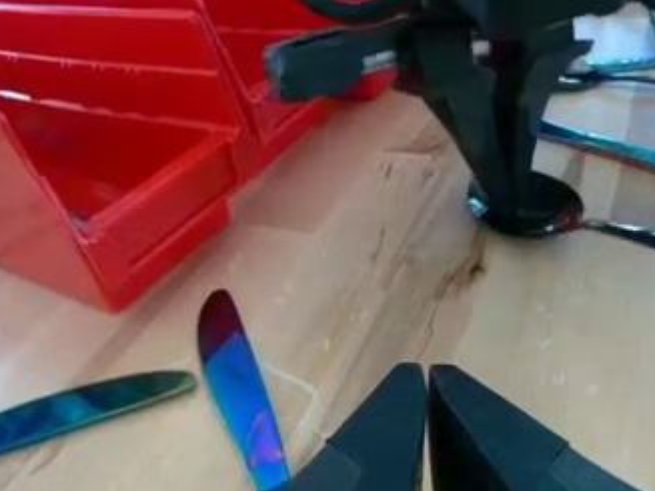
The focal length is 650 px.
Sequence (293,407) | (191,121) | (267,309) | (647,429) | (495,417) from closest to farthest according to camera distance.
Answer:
(495,417), (647,429), (293,407), (267,309), (191,121)

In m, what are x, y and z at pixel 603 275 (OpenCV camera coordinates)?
(0.114, 0.012, 0.262)

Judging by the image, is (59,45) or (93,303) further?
(59,45)

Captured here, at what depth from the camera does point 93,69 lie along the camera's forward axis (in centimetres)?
33.9

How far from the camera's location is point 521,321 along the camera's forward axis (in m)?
0.248

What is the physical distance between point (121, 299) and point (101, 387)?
0.048 meters

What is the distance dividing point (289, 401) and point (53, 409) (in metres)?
0.092

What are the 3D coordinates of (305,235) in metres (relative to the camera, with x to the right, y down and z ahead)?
(-0.011, -0.004, 0.320)

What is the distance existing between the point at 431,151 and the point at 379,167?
0.105 feet

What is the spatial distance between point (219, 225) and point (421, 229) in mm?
103

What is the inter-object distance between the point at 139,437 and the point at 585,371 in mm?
161

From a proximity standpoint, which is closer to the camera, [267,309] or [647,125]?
[267,309]

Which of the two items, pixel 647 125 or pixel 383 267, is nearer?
pixel 383 267

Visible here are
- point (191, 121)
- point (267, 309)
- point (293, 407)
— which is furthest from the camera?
point (191, 121)

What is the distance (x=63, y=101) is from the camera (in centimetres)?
37.4

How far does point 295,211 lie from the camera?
0.339 meters

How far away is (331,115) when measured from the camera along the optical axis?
1.396 ft

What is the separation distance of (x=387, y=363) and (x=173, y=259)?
122 millimetres

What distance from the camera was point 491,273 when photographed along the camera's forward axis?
0.897 feet

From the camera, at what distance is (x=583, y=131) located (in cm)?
35.9

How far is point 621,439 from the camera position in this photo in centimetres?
19.8

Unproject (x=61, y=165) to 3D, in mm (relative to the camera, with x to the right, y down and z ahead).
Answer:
(-165, -49, 411)

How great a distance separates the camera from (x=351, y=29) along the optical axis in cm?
26.3
